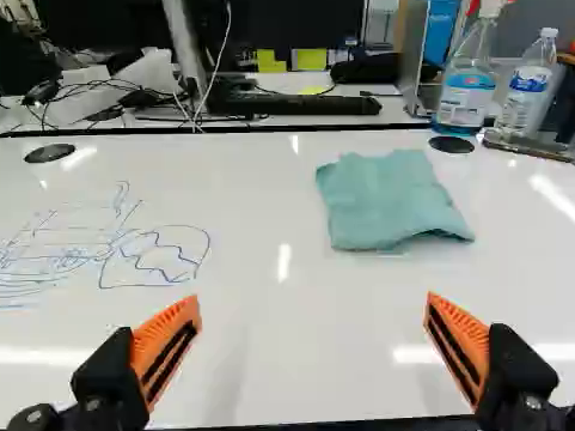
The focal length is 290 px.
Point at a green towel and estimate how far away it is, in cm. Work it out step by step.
Location: (390, 199)
Edge pixels: (325, 205), (448, 192)
Size in pixels = √((448 − 325)² + (205 − 192)²) = 124 px
Actual size ≈ 18.1 cm
Distance = focal length × actual size ÷ size in pixels = 290 × 18.1 ÷ 124 = 42.3 cm
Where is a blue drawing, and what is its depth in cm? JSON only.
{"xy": [71, 254], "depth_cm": 34.9}
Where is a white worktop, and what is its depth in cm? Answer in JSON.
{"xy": [274, 354], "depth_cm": 25.0}
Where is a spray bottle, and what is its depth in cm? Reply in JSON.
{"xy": [469, 92], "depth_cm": 57.8}
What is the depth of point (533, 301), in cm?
29.5
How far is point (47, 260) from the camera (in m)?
0.34
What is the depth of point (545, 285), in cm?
31.1
